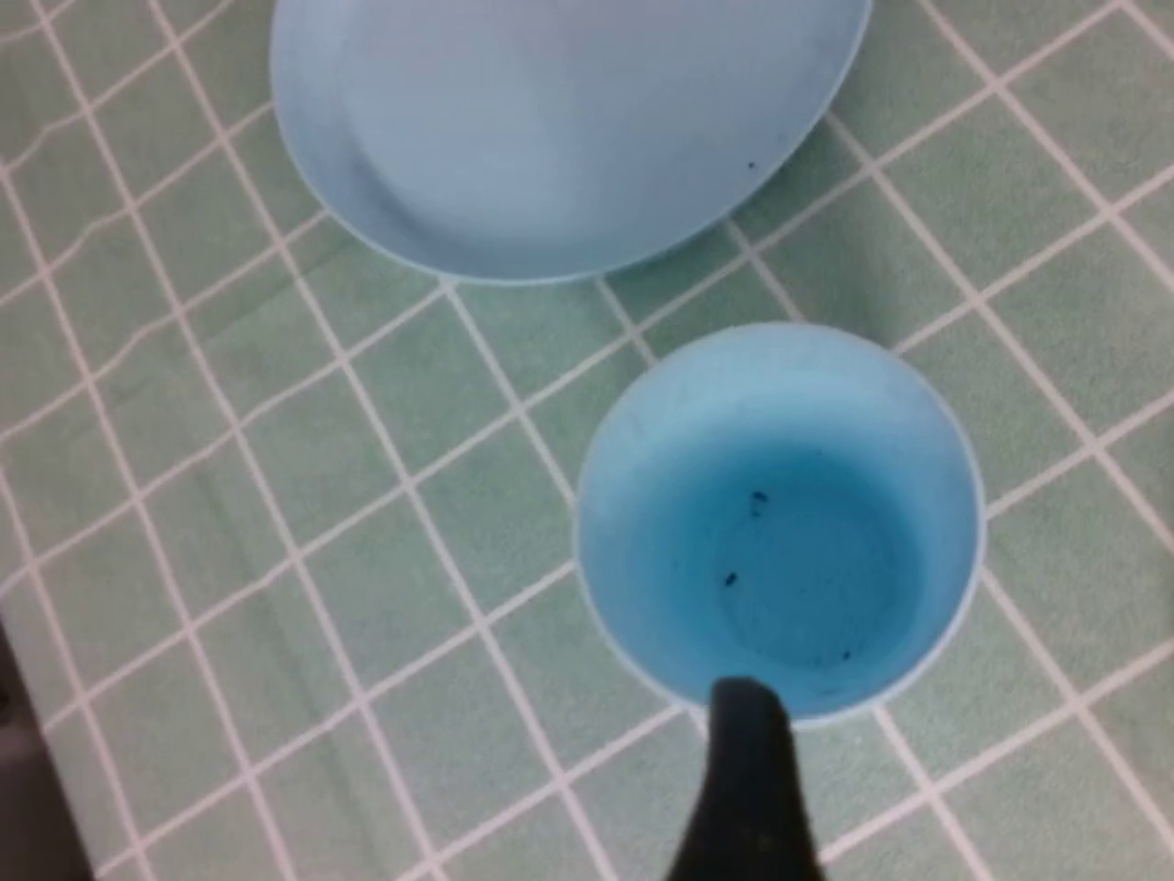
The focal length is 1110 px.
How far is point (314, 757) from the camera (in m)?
0.335
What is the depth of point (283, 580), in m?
0.350
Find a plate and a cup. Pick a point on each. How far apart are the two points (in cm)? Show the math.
Plate: pixel (553, 111), depth ~ 35.8 cm
Cup: pixel (780, 524), depth ~ 30.8 cm
Gap in the image plane ~ 14.5 cm
Depth gap = 35.8 - 30.8 = 5.0 cm
Distance = sqrt(gap in the image plane**2 + depth gap**2) = sqrt(14.5**2 + 5.0**2) = 15.3 cm
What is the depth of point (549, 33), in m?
0.363
